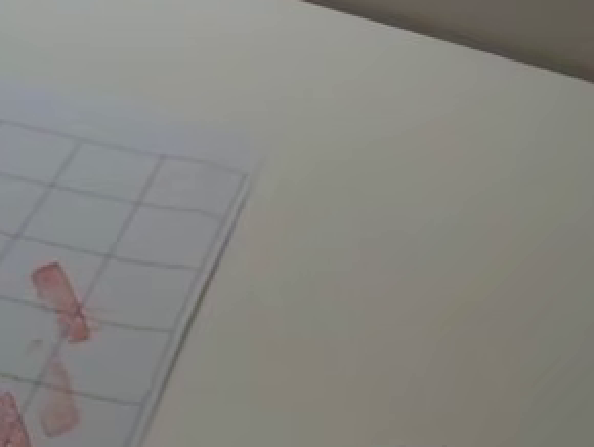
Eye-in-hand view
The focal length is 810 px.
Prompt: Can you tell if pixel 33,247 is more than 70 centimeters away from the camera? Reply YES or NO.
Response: NO

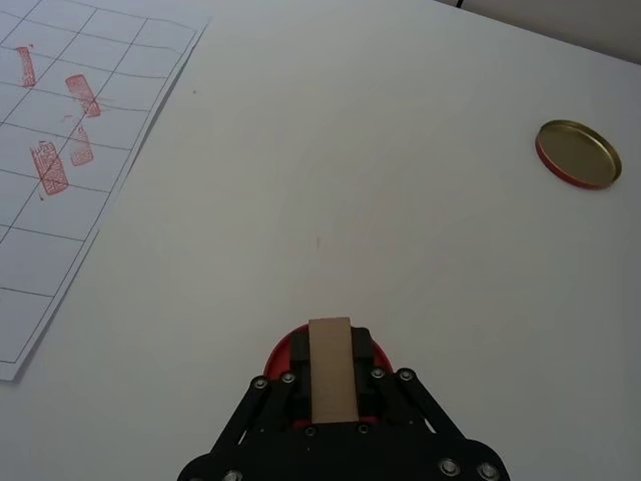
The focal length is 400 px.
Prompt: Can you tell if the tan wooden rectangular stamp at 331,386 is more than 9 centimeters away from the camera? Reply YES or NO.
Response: YES

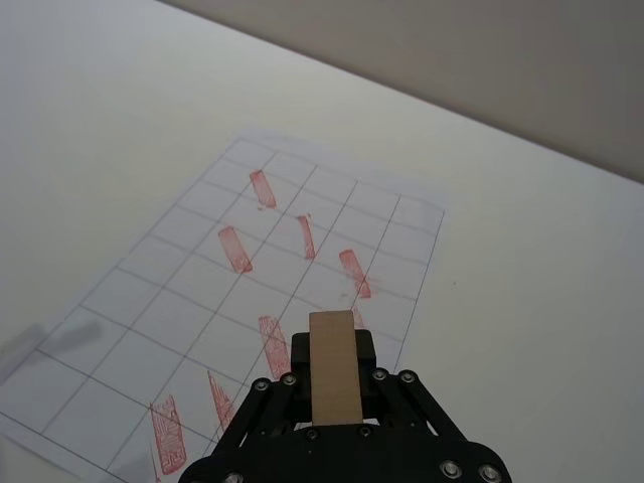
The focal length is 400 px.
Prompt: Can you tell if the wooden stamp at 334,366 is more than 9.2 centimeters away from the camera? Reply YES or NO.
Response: YES

